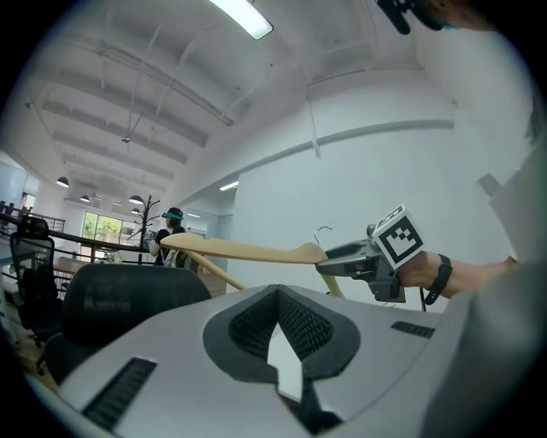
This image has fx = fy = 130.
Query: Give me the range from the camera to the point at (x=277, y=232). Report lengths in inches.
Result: 43.3 in.
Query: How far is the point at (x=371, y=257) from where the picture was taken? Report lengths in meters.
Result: 0.170 m.
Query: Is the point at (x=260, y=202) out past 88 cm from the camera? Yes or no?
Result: Yes.
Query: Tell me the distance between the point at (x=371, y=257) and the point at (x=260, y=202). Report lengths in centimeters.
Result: 118.6 cm.
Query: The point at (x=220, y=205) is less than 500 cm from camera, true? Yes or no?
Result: Yes.
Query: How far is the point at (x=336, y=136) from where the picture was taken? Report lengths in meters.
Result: 0.948 m.
